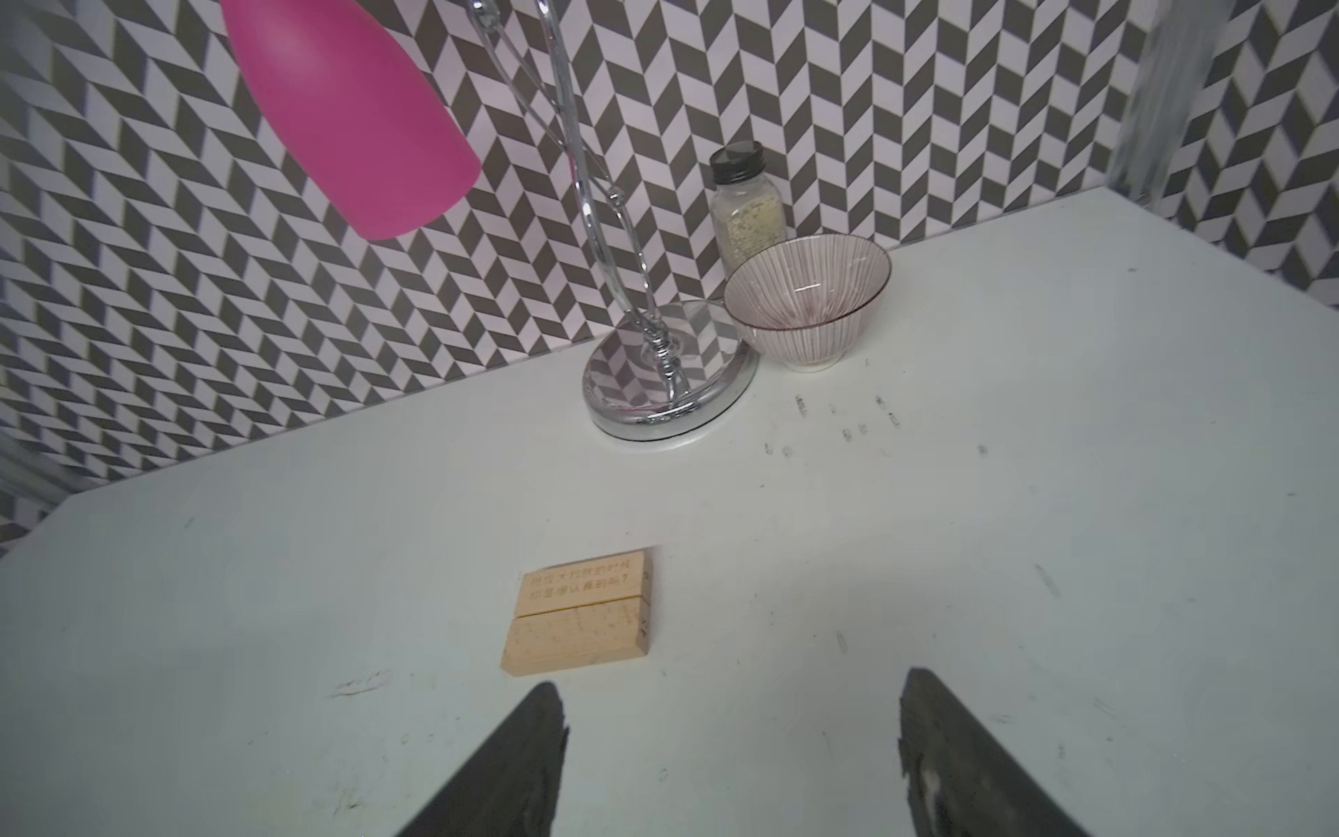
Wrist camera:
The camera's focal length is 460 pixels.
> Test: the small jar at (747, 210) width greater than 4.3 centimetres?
Yes
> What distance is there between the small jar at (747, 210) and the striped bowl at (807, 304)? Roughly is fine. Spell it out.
Eight centimetres
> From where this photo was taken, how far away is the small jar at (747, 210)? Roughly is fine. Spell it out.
Thirty-six centimetres
